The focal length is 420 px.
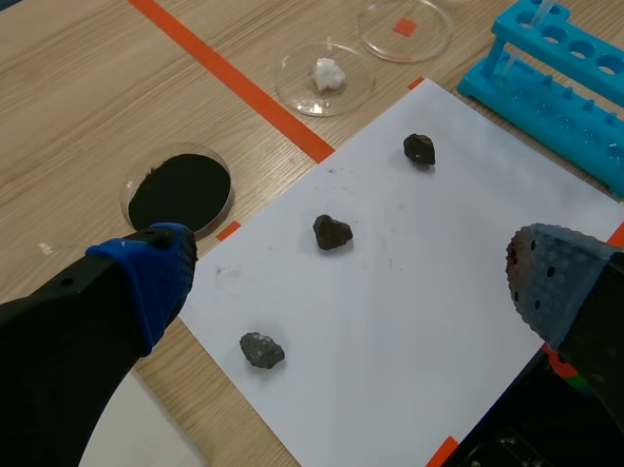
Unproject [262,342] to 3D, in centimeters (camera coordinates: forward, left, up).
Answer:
(26.3, 3.1, -6.9)

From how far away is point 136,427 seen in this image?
247 millimetres

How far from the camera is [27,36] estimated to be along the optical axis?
1.415 feet

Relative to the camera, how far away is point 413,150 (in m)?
0.330

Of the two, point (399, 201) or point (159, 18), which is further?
point (159, 18)

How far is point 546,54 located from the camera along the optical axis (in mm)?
293

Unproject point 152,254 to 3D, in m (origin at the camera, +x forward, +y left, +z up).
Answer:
(0.095, 0.036, -0.005)

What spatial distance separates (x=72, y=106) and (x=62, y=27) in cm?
11.7

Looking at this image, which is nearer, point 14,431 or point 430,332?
point 14,431

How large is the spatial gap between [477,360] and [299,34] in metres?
0.340

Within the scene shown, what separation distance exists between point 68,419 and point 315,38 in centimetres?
41.0

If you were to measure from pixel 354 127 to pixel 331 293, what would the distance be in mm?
152

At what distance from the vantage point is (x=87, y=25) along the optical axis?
17.11 inches

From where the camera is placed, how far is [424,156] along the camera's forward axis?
0.328m

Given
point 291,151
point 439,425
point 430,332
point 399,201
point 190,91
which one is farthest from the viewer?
point 190,91

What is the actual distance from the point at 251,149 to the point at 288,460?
0.238 metres

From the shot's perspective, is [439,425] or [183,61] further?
[183,61]

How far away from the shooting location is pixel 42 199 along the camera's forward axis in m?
0.340

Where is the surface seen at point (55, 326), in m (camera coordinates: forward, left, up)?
(0.069, 0.043, -0.016)

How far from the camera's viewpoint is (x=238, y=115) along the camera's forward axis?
0.371 meters

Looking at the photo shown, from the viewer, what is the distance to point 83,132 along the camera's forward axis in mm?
370

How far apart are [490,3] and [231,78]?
27.5 cm

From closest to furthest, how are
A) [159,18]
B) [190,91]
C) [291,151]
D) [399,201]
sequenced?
[399,201], [291,151], [190,91], [159,18]
